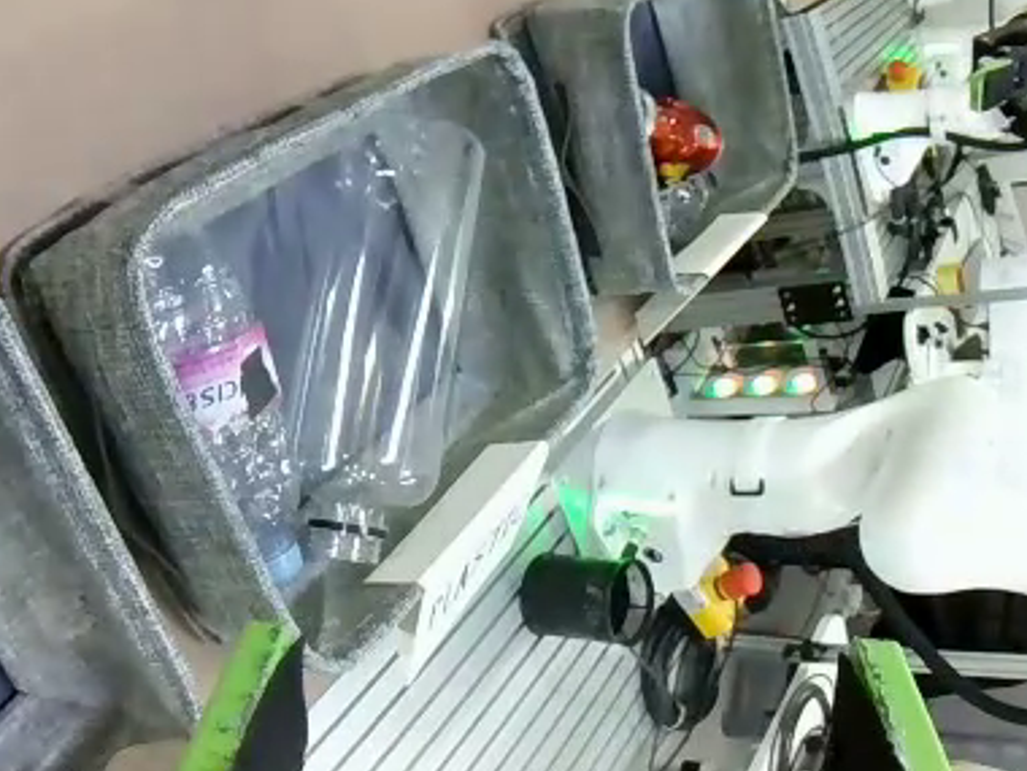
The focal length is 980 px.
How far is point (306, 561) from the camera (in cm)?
48.8
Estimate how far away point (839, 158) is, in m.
1.733
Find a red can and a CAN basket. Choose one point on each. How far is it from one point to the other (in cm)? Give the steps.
Red can: pixel (679, 147), depth ≈ 78.8 cm
CAN basket: pixel (712, 17), depth ≈ 82.7 cm
Gap across the image ≈ 14.3 cm
Depth gap = 82.7 − 78.8 = 3.9 cm
Straight-line distance = √(gap across the image² + depth gap²) = √(14.3² + 3.9²) = 14.8 cm
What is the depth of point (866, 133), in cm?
177.9
